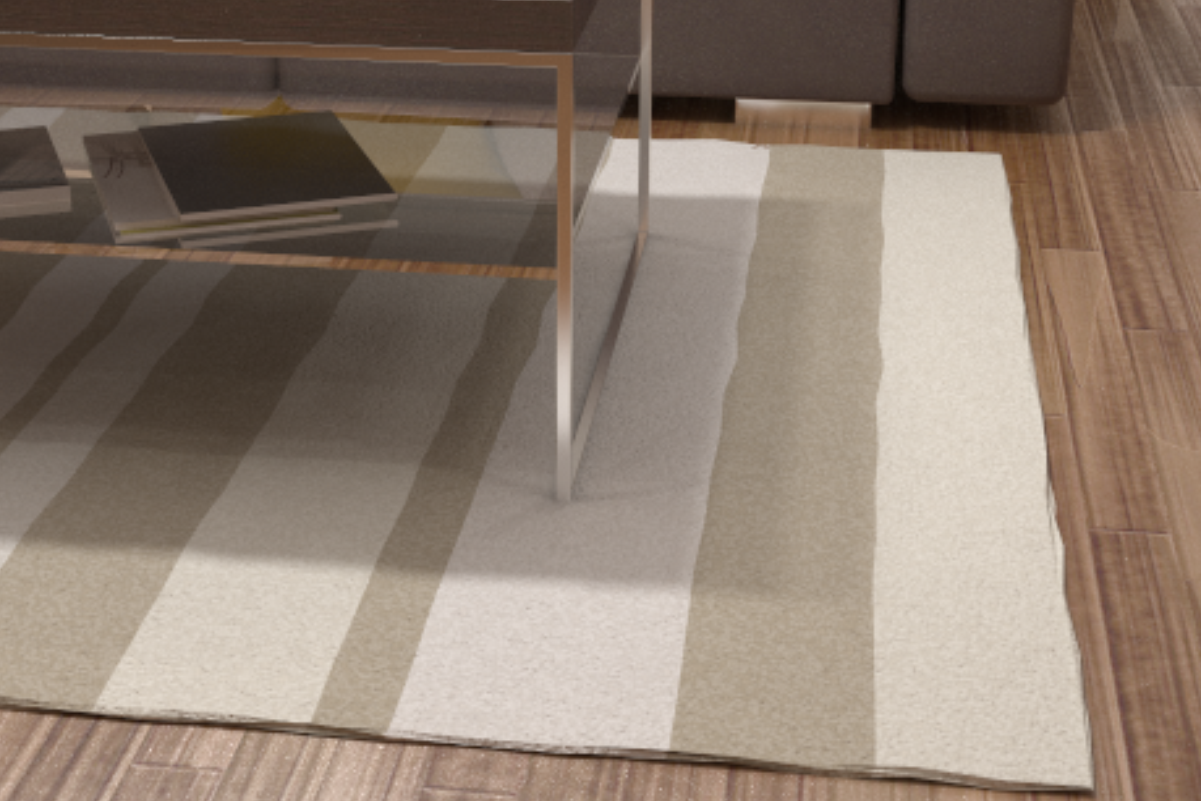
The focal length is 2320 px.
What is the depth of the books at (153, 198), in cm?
268.4
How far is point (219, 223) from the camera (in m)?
2.67
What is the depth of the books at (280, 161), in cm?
268.9
